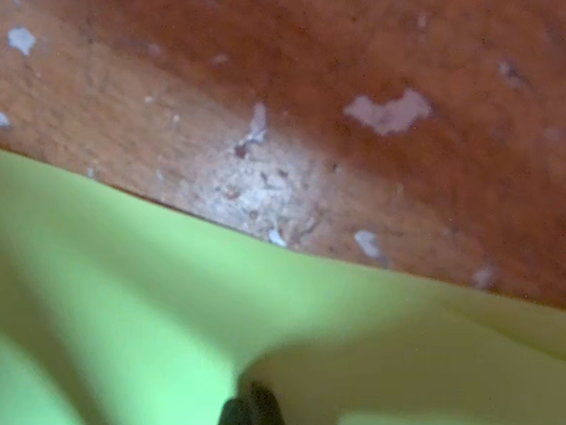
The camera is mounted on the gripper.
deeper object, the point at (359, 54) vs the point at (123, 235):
the point at (123, 235)
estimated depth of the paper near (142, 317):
0.10 metres
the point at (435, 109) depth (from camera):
0.07 metres
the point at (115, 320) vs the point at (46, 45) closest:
the point at (46, 45)
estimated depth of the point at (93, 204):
0.09 metres
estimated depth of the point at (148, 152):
0.08 metres
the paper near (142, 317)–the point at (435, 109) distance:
0.07 metres
